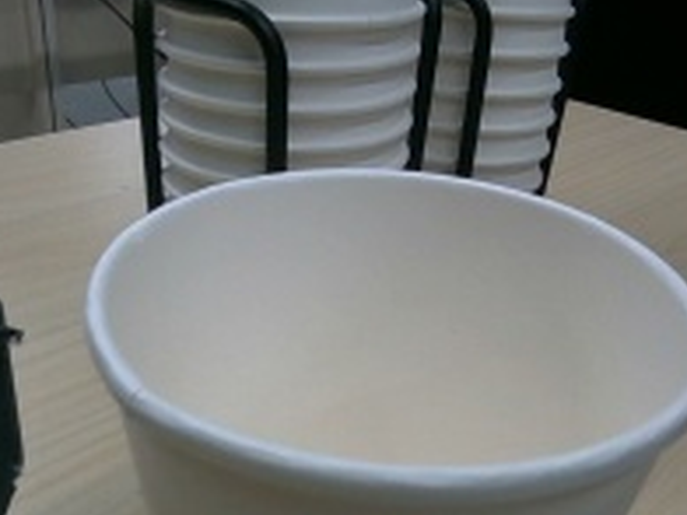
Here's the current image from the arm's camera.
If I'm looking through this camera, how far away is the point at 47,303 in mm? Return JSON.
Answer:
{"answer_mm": 303}
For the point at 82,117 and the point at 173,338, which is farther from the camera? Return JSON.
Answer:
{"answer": "point at 82,117"}
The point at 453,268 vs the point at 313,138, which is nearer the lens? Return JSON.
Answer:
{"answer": "point at 453,268"}
